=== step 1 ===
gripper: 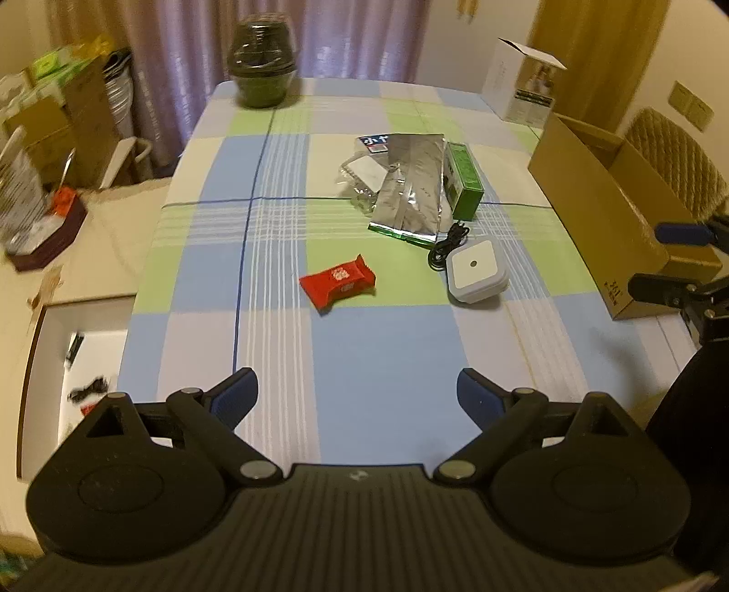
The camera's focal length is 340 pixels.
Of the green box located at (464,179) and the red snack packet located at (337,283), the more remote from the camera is the green box.
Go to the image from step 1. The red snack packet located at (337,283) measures 3 cm across.
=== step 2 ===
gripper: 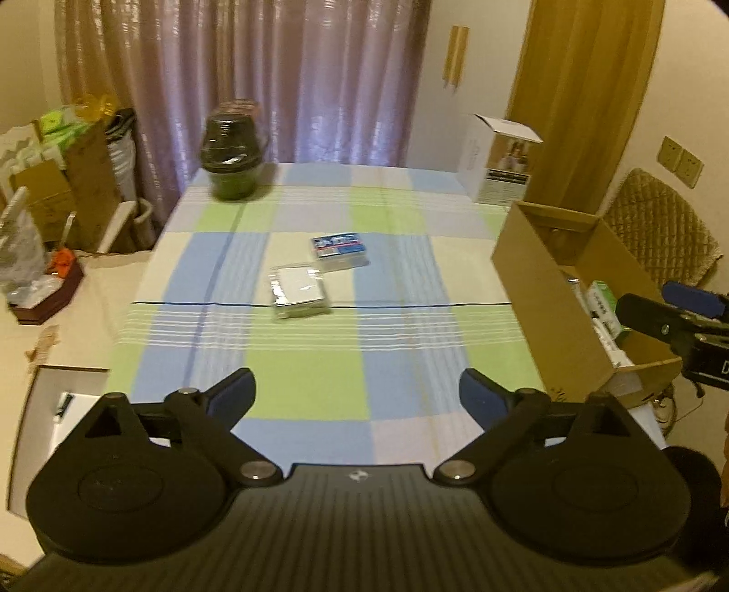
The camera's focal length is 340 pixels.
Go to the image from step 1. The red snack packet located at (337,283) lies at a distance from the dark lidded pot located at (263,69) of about 43 cm.
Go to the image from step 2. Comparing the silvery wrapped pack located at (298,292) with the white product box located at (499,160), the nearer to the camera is the silvery wrapped pack.
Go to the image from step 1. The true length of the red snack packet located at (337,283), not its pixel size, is 7 cm.
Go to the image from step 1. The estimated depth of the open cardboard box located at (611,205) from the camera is 35 cm.
